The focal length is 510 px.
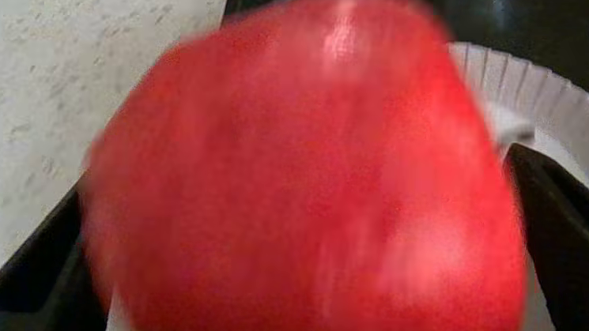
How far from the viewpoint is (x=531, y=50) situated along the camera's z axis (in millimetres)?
150

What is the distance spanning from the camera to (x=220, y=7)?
0.191 metres

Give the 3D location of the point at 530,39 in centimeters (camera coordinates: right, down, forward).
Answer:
(6.9, -3.7, 15.2)

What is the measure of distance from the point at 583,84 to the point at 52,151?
0.173 m

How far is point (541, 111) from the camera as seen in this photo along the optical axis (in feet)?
0.427

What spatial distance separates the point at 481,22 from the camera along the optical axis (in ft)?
0.520

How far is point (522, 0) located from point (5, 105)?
7.52 inches

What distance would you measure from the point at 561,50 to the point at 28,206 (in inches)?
7.01

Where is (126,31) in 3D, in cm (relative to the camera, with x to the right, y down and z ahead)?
(-6.6, -5.3, 19.9)

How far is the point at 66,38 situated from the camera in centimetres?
20.7

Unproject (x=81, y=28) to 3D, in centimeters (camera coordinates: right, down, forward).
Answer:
(-8.7, -5.6, 20.8)

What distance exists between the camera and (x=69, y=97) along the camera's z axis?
7.58 inches

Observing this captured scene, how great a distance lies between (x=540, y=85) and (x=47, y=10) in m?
0.196

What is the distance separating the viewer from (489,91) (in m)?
0.139

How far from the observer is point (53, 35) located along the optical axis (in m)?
0.210

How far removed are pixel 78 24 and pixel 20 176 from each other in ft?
0.223

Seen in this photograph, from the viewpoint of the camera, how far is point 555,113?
12.8cm
